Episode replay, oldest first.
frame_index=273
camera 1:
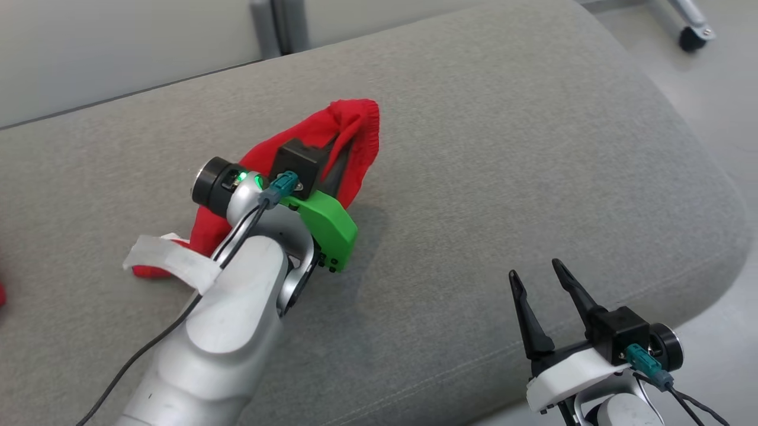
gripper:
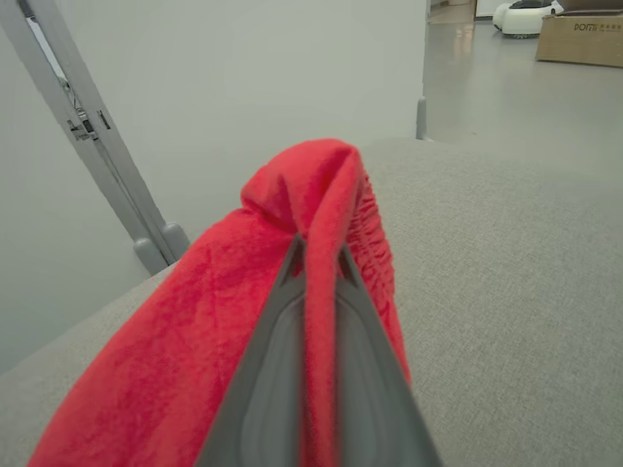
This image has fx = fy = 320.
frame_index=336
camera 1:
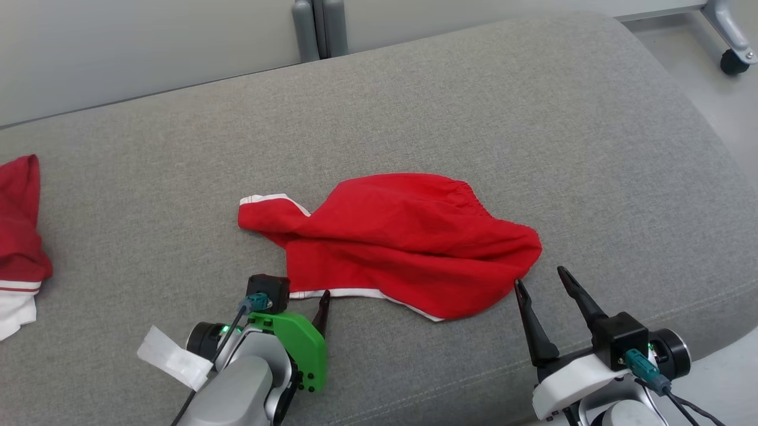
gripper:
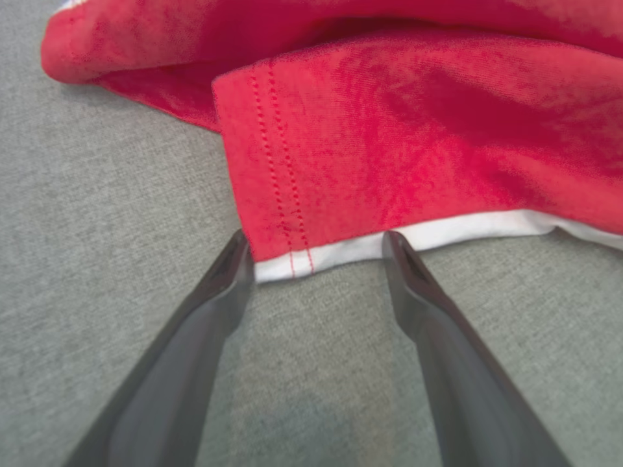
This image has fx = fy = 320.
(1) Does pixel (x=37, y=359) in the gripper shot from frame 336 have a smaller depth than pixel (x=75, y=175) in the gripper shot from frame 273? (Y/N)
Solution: Y
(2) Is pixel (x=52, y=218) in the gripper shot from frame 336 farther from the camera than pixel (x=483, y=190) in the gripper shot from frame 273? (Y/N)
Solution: N
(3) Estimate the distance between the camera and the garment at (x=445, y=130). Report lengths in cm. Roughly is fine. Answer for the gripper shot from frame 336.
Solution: 11 cm
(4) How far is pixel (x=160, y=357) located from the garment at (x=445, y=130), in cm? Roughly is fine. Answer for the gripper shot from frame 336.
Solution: 11 cm
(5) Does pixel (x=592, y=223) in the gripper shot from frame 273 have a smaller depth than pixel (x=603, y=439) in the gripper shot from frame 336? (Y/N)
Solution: N
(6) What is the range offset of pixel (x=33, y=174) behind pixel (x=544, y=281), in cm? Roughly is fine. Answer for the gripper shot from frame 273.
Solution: 22 cm
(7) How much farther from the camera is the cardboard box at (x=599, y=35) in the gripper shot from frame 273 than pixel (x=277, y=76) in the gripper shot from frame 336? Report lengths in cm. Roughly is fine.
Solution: 204 cm
